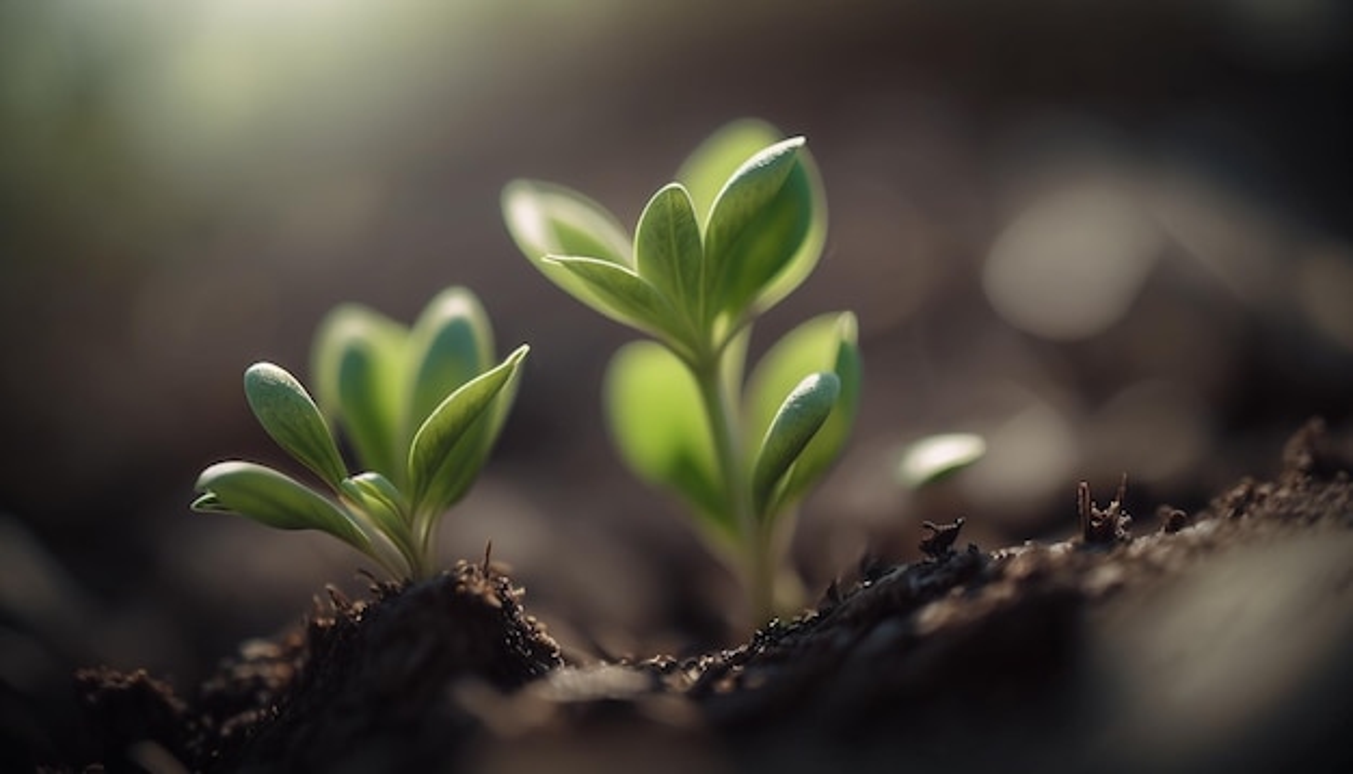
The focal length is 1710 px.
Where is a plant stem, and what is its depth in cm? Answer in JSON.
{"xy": [738, 489], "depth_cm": 17.8}
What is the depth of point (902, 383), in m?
0.25
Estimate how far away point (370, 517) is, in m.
0.16
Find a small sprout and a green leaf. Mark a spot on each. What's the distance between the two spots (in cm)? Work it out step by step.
Small sprout: pixel (707, 338), depth ≈ 17.3 cm
Green leaf: pixel (787, 375), depth ≈ 19.3 cm
Gap in the image plane ≈ 1.0 cm
Depth gap = 19.3 − 17.3 = 2.0 cm
Total distance = √(gap in the image plane² + depth gap²) = √(1.0² + 2.0²) = 2.2 cm
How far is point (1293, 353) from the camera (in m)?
0.23
